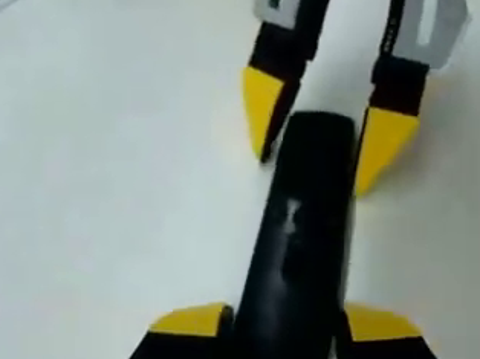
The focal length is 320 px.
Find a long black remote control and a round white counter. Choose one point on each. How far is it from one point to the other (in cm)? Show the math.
Long black remote control: pixel (294, 269), depth: about 11.7 cm
Round white counter: pixel (42, 208), depth: about 15.8 cm
Offset in the image plane: about 15.7 cm
Depth offset = 15.8 - 11.7 = 4.1 cm
Straight-line distance = sqrt(offset in the image plane^2 + depth offset^2) = sqrt(15.7^2 + 4.1^2) = 16.2 cm
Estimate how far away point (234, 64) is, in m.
0.243
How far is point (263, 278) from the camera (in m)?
0.117
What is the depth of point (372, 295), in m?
0.132
